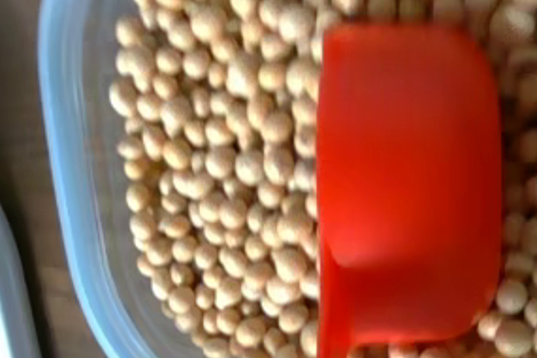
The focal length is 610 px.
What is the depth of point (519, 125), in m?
0.105
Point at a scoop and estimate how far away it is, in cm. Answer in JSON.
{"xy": [409, 106], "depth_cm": 9.6}
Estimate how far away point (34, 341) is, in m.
0.285
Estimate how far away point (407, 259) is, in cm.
9.8
